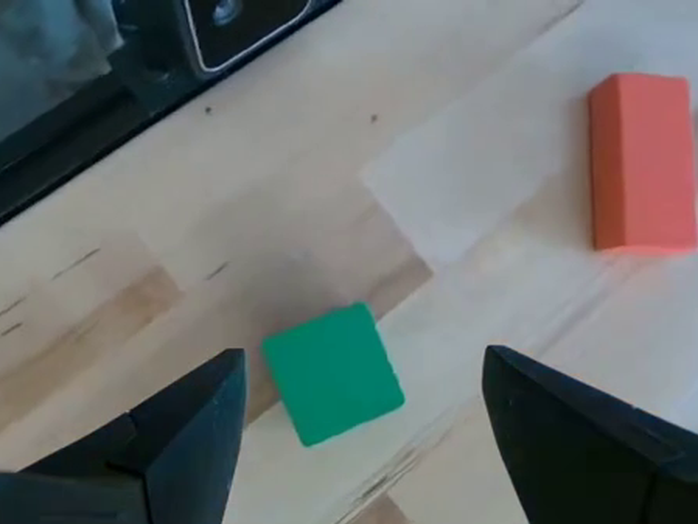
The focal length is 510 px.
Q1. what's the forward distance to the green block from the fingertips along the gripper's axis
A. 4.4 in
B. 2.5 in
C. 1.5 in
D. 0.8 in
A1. D

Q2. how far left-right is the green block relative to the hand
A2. Left: 0.4 in.

